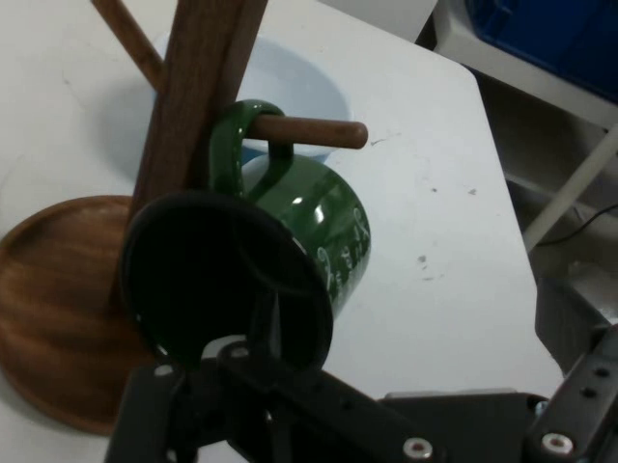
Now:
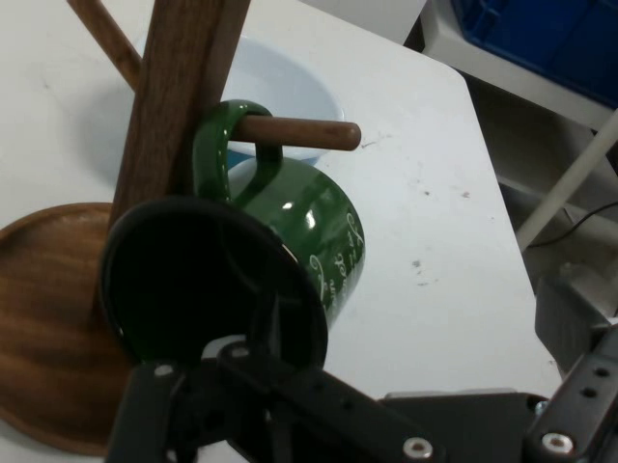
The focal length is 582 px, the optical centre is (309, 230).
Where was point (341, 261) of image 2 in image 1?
[347, 254]
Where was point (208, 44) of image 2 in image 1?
[225, 48]
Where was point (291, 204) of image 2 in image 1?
[300, 200]
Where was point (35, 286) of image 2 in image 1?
[56, 274]
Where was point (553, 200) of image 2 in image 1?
[563, 198]
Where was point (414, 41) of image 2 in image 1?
[426, 39]
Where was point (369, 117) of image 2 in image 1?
[379, 115]
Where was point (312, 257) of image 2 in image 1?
[320, 249]
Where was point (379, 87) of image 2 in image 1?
[389, 85]
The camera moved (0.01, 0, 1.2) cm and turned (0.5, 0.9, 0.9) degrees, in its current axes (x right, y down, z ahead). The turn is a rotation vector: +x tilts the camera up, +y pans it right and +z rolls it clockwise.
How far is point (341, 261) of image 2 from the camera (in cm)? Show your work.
In image 1: (347, 254)
Lens distortion: small
With the camera's turn undone = (347, 254) rotated by (-0.5, -0.9, -0.9) degrees = (338, 259)
Shift in x = 338 - 341 = -3 px, too small to triangulate
Estimated depth ~ 22.8 cm
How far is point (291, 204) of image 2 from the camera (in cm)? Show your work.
In image 1: (300, 200)
Lens distortion: small
With the camera's turn undone = (300, 200) rotated by (-0.5, -0.9, -0.9) degrees = (290, 205)
Shift in x = 290 - 291 = -1 px, too small to triangulate
Estimated depth ~ 21.8 cm
